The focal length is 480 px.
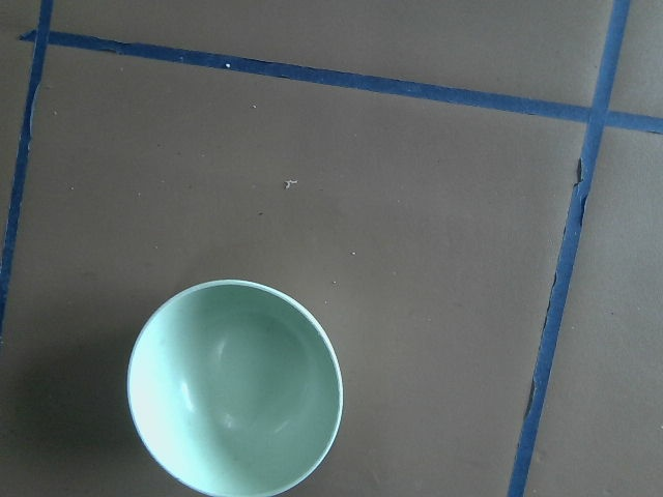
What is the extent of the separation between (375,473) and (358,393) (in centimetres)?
5.7

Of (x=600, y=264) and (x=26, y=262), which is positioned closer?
(x=600, y=264)

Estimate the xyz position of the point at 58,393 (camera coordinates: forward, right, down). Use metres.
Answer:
(0.366, -0.210, 0.113)

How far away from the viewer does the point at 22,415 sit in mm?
371

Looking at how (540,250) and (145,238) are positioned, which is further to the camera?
(145,238)

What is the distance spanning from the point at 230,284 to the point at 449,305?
0.15m

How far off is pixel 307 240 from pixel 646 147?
0.754 feet

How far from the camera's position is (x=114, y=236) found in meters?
0.36

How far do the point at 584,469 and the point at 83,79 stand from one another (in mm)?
448

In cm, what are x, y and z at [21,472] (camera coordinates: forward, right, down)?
(37.2, -24.4, 17.7)

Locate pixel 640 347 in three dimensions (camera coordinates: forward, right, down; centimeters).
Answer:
(31.1, 20.1, 6.5)

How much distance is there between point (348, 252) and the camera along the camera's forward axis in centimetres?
33.4

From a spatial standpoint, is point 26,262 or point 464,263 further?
point 26,262

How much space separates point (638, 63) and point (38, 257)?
44.3cm

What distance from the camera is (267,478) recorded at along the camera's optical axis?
29.7cm

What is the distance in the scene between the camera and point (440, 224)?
325 millimetres

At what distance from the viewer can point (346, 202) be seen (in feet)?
1.09

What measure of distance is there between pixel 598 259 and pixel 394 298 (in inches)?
5.32

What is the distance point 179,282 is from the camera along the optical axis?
0.35m

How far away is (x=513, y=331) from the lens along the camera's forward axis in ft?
1.05

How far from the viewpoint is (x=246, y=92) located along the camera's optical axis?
34.0cm
